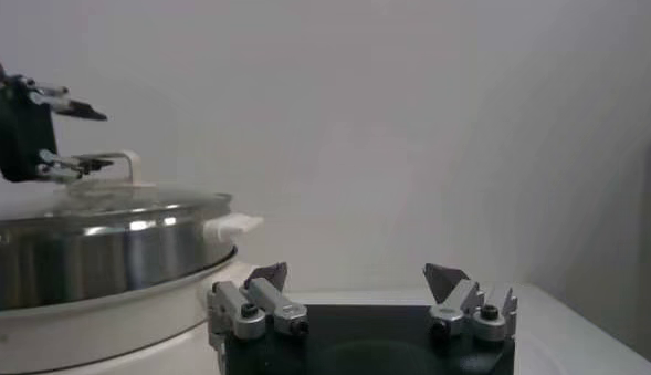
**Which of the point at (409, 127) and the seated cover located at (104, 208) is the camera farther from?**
My answer is the point at (409, 127).

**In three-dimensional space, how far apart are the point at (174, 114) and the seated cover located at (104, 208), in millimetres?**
About 460 mm, straight-line.

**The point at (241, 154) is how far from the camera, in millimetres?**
Depth: 745 mm.

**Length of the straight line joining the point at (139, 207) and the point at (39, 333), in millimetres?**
approx 127 mm

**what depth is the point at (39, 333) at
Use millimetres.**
Around 313 mm.

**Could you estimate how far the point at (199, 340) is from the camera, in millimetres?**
Roughly 387 mm from the viewpoint.

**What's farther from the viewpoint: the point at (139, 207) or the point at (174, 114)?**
The point at (174, 114) lies farther out.

